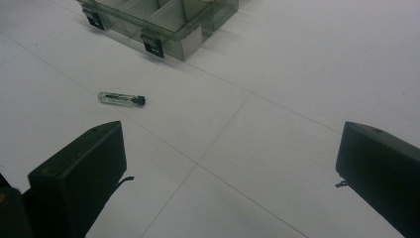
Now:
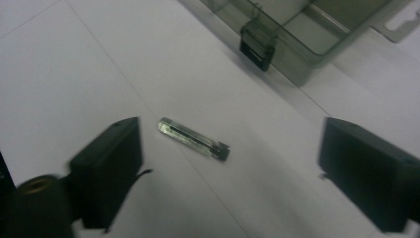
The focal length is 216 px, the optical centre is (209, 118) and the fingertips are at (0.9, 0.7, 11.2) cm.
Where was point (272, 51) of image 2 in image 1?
[159, 42]
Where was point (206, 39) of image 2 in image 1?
[126, 51]
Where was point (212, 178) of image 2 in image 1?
[136, 117]
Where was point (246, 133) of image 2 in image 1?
[155, 89]
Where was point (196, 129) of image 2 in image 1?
[122, 93]
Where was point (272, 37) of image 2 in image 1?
[155, 33]
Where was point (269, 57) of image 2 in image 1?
[160, 46]
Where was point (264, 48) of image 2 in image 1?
[154, 40]
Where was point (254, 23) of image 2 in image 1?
[145, 29]
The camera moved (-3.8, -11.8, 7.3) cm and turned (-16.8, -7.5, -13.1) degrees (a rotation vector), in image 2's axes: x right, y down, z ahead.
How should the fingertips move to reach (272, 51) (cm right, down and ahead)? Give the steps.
In image 1: (159, 42)
Lens distortion: small
With the camera's turn undone = (159, 42) rotated by (16.8, 7.5, 13.1) degrees = (211, -45)
Parallax in y = -45 − 51 = -96 px
Pixels from centre = -45 − 118 = -163 px
Depth = (focal length × move down − pixels from centre × move ahead) / parallax = (216 × (-11.8) − (-163) × 7.3) / (-96) = (-2548.8 − (-1189.9)) / (-96) = -1358.9 / (-96) = 14.2 cm
Right of the camera = (x − centre x) × depth / focal length = (272 − 209) × 14.2 / 216 = 4.1 cm
Down from the camera = (y − centre y) × depth / focal length = (51 − 118) × 14.2 / 216 = -4.4 cm
From the fingertips = (right, down, depth) − fingertips = (4.1, -4.4, 14.2) − (0.9, 0.7, 11.2) = (3.2, -5.1, 3.0) cm
Between the fingers? no
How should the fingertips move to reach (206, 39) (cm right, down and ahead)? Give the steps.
In image 1: (126, 51)
Lens distortion: small
With the camera's turn undone = (126, 51) rotated by (16.8, 7.5, 13.1) degrees = (173, -40)
Parallax in y = -40 − 39 = -79 px
Pixels from centre = -40 − 118 = -158 px
Depth = (focal length × move down − pixels from centre × move ahead) / parallax = (216 × (-11.8) − (-158) × 7.3) / (-79) = (-2548.8 − (-1153.4)) / (-79) = -1395.4 / (-79) = 17.7 cm
Right of the camera = (x − centre x) × depth / focal length = (206 − 209) × 17.7 / 216 = -0.2 cm
Down from the camera = (y − centre y) × depth / focal length = (39 − 118) × 17.7 / 216 = -6.5 cm
From the fingertips = (right, down, depth) − fingertips = (-0.2, -6.5, 17.7) − (0.9, 0.7, 11.2) = (-1.1, -7.2, 6.5) cm
Between the fingers? no
